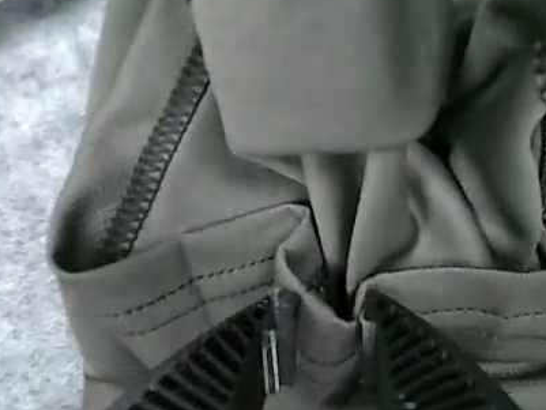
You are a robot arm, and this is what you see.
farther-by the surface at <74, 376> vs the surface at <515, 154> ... 49 mm.
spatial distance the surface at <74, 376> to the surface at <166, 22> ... 102 mm.
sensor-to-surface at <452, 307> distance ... 137 mm.
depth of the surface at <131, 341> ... 147 mm.
